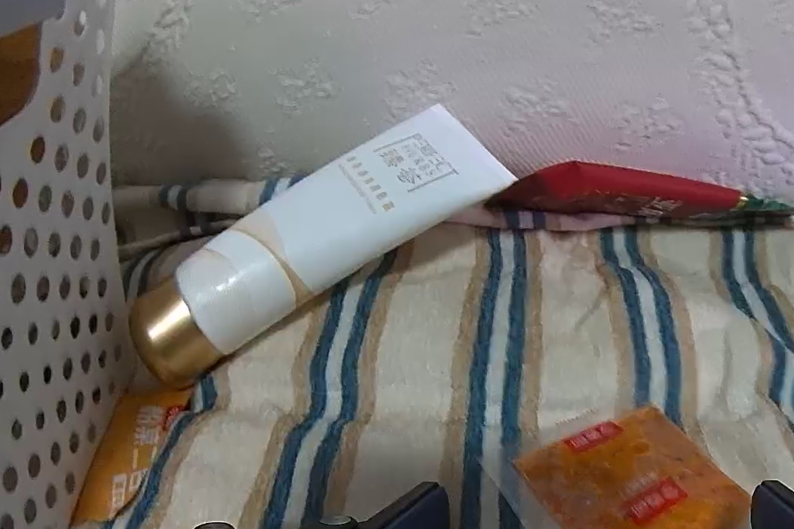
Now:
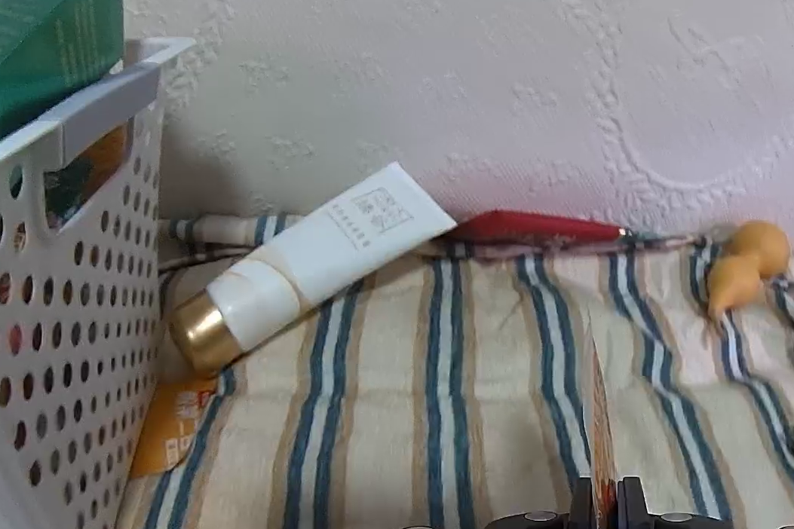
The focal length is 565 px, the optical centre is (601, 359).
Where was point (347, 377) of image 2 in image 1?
[360, 393]
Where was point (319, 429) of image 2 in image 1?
[306, 471]
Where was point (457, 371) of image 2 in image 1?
[513, 388]
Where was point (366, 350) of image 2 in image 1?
[386, 355]
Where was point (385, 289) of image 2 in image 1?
[421, 271]
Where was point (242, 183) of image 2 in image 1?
[247, 137]
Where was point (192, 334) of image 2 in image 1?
[153, 332]
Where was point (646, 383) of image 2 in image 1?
[776, 411]
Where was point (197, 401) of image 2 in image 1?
[161, 420]
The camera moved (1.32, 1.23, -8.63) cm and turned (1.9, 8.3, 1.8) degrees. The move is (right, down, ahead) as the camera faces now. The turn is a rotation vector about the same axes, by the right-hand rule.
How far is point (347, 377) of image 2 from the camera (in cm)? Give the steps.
In image 1: (360, 393)
Lens distortion: too large to triangulate
Depth ~ 25.8 cm
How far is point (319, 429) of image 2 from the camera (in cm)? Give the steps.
In image 1: (306, 471)
Lens distortion: too large to triangulate
Depth ~ 22.7 cm
